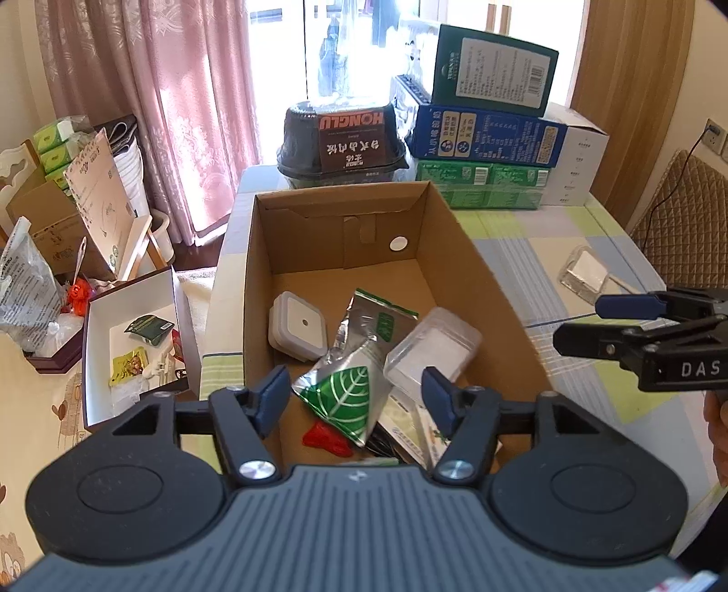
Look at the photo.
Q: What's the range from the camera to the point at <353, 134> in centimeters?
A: approximately 45 cm
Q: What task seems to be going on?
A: Picking or sorting items in a box
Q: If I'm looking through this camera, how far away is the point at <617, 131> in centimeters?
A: approximately 66 cm
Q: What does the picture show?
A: A black gripper is in front of an open cardboard box holding a foil pouch and plastic containers, on a table with more boxes near a curtained window.
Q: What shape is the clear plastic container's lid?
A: Rectangular with rounded corners
